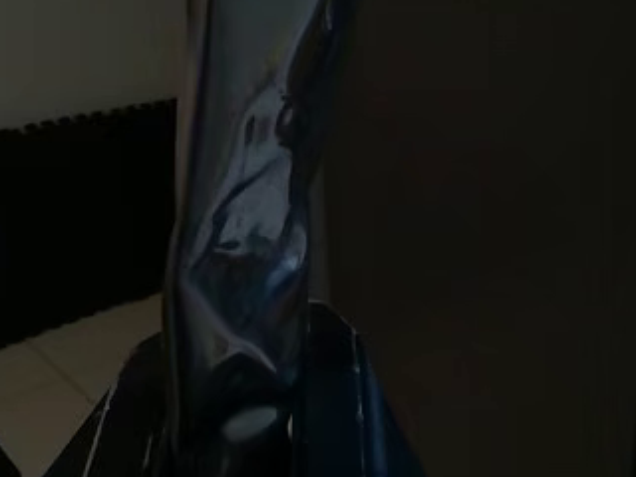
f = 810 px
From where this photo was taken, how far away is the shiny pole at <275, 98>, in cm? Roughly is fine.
It's about 7 cm away.
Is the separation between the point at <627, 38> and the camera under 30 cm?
Nope.
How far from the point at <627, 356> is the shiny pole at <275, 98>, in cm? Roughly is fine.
My estimate is 65 cm.
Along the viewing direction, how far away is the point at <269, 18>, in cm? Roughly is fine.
Its depth is about 7 cm.
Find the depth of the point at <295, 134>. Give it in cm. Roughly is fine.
That's 7 cm.
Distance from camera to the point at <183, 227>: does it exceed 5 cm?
Yep.
